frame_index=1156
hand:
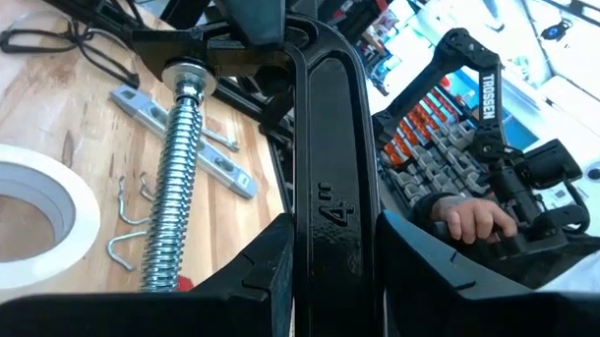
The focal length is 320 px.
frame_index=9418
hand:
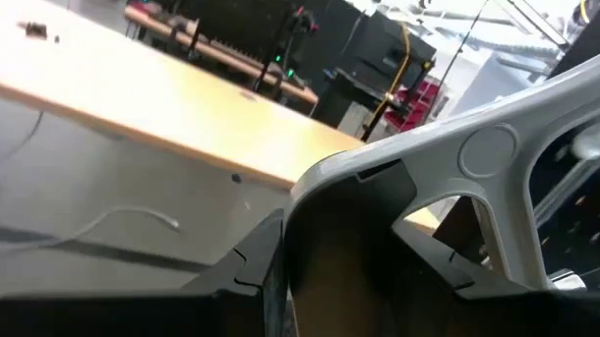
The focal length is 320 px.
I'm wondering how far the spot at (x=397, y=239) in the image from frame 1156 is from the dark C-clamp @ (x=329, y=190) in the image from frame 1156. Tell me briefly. Just about 2.8 cm.
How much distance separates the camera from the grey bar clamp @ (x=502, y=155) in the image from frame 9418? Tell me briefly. Roughly 8.6 cm.
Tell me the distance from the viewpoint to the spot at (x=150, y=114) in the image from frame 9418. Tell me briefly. Roughly 71.3 cm.
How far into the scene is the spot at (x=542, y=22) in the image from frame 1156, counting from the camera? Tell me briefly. 423.8 cm, roughly.
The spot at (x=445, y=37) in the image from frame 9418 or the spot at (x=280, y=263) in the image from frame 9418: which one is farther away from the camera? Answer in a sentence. The spot at (x=445, y=37) in the image from frame 9418 lies farther out.
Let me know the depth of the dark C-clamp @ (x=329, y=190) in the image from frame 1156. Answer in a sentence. I'd say 10.3 cm.
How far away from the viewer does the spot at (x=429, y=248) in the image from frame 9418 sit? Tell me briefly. Looks like 7.5 cm.
